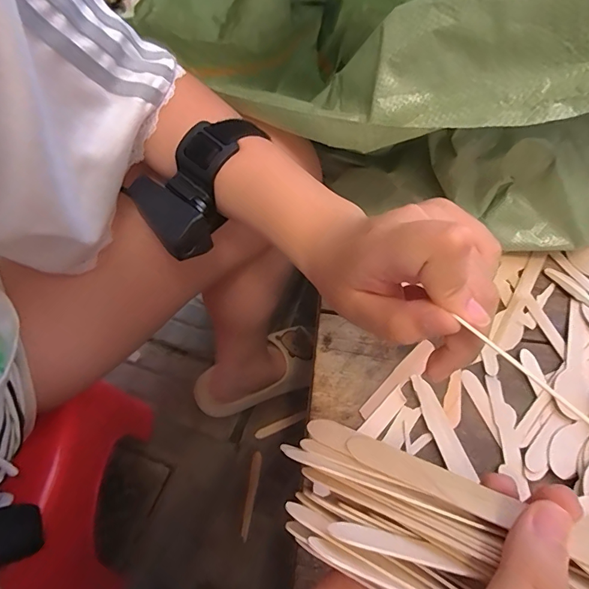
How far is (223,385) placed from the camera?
2.263 ft

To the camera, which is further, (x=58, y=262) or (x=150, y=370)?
(x=150, y=370)

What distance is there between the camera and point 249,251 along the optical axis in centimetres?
38.8

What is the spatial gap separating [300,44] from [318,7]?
0.197ft

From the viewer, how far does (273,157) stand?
29.1 centimetres

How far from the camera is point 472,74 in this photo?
0.921 ft

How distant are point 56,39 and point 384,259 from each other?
224 mm

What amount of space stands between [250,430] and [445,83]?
588 mm

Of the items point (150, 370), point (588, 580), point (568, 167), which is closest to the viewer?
point (588, 580)

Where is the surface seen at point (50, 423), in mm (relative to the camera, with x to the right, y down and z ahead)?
(-265, 140, 467)

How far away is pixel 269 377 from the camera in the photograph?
27.05 inches

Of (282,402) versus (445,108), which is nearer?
(445,108)

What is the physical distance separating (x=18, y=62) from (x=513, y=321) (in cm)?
41.1

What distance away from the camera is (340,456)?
0.20 metres

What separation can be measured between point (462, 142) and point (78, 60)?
295mm

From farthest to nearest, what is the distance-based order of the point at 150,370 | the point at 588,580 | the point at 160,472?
1. the point at 150,370
2. the point at 160,472
3. the point at 588,580

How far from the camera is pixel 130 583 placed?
57.8 centimetres

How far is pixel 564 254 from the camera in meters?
0.46

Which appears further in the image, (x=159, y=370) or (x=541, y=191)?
(x=159, y=370)

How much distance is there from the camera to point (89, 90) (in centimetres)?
27.0

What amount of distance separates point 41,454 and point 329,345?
32.7cm

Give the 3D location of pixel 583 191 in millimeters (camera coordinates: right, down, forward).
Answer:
(266, -95, 396)

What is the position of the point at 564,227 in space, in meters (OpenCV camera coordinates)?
(0.255, -0.063, 0.406)
